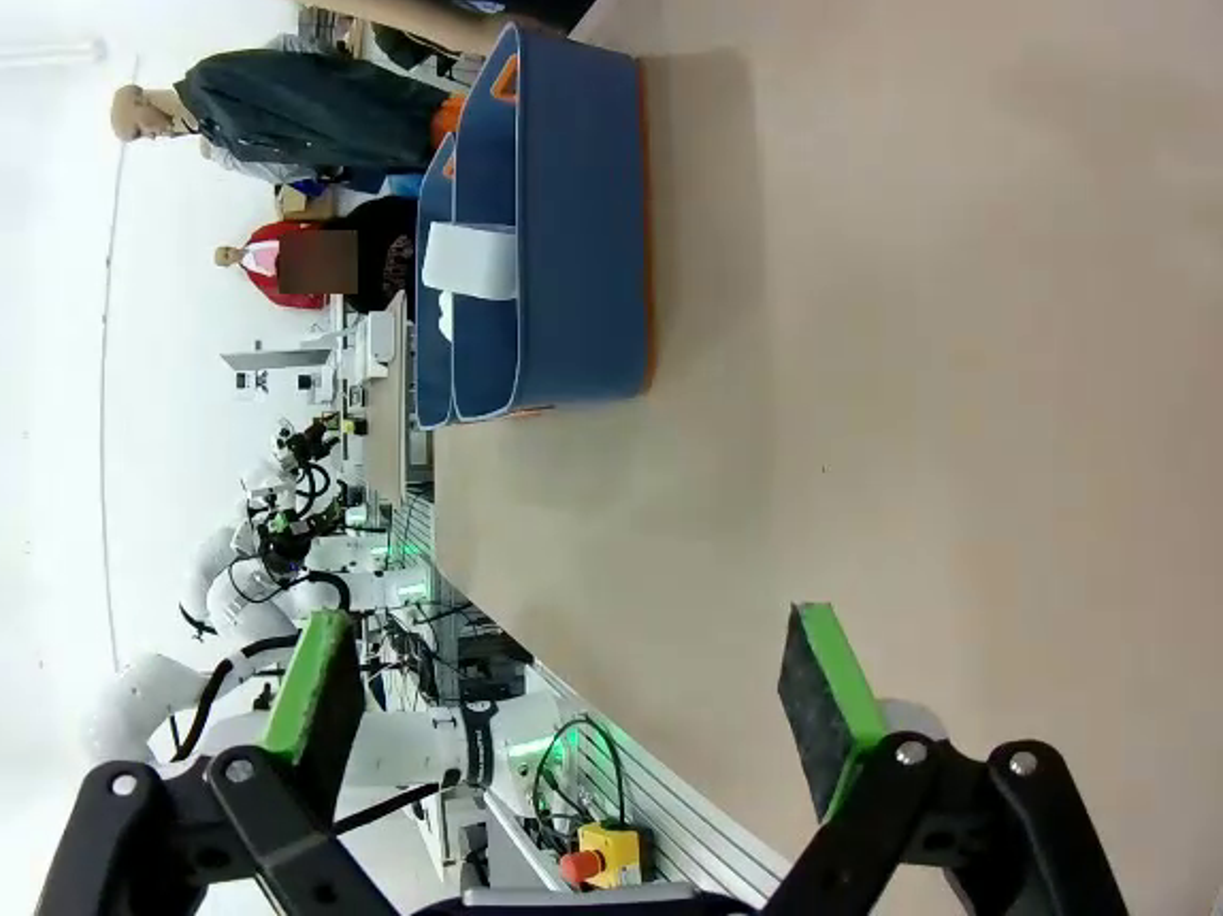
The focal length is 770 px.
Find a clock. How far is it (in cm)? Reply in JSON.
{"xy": [467, 258], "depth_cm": 55.7}
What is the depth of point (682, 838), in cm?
75.2
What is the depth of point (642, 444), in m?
0.530
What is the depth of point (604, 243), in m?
0.497
